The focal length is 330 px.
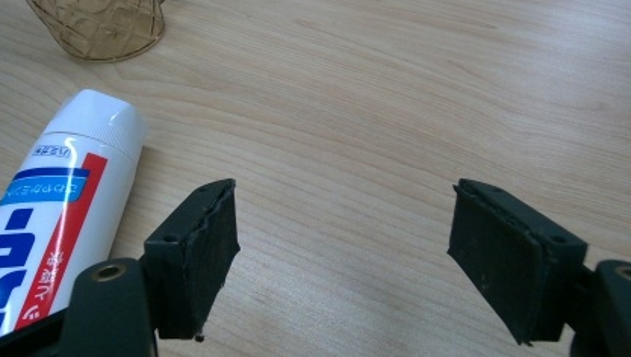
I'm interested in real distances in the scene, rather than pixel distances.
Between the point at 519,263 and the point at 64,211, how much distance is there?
147 mm

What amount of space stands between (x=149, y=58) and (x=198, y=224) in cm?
19.3

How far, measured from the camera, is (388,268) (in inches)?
5.63

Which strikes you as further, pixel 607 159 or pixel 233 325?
pixel 607 159

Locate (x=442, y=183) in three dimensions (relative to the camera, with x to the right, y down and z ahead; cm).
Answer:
(6.5, 0.3, 16.8)

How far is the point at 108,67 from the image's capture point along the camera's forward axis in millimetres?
215

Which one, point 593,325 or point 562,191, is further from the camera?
point 562,191

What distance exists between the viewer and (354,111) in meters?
0.195

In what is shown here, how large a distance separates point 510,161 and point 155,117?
20.1 cm

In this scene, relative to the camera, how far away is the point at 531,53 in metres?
0.229

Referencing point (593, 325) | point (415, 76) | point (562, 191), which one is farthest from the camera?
point (415, 76)

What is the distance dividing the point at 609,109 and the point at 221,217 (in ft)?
0.779

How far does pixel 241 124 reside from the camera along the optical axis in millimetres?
188

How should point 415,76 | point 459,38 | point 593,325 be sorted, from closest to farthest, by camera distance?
point 593,325
point 415,76
point 459,38

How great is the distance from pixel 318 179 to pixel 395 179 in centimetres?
4.0

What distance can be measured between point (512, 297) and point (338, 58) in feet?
0.613

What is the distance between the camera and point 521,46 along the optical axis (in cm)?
23.3

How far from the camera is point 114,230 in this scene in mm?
139

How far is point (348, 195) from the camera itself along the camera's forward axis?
6.42 inches

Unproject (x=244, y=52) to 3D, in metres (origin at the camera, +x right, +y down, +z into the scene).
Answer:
(-0.049, -0.087, 0.225)

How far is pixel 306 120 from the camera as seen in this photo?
191 mm

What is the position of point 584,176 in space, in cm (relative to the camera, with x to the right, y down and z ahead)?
(14.1, -0.1, 17.1)

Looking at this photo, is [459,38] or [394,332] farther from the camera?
[459,38]
